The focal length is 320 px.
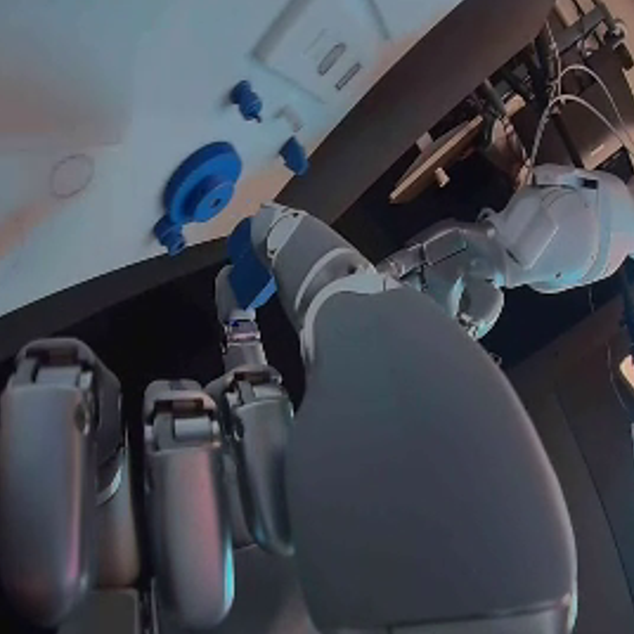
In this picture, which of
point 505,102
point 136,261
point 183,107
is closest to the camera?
point 183,107

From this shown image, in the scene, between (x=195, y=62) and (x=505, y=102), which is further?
(x=505, y=102)

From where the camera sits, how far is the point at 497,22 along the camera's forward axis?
31.6 centimetres

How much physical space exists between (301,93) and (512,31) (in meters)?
0.41

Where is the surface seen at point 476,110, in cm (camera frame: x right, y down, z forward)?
(75.9, -80.7, 131.6)

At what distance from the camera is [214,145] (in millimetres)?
194

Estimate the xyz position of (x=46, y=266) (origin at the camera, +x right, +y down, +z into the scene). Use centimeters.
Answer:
(-15.9, -2.8, 14.8)

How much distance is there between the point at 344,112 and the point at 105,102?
236mm

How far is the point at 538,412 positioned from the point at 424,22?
240.1cm

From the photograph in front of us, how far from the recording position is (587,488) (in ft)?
4.00

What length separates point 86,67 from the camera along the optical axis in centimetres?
8.6

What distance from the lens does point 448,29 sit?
0.27 metres

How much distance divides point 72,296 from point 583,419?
7.804 ft

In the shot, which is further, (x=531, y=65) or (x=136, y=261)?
(x=531, y=65)

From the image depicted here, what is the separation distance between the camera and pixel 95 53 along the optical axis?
0.09m

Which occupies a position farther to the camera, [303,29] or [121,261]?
[121,261]

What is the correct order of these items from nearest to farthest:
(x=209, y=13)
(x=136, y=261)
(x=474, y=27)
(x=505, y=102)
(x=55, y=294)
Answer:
(x=209, y=13) < (x=55, y=294) < (x=136, y=261) < (x=474, y=27) < (x=505, y=102)

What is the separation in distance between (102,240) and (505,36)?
0.56 meters

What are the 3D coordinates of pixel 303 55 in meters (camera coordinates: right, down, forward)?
(-0.007, -0.126, 0.169)

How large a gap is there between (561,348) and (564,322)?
11.26 inches

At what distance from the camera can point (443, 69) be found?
0.36 meters

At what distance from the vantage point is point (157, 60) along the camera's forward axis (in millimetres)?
110

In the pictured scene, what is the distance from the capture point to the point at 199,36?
117 millimetres
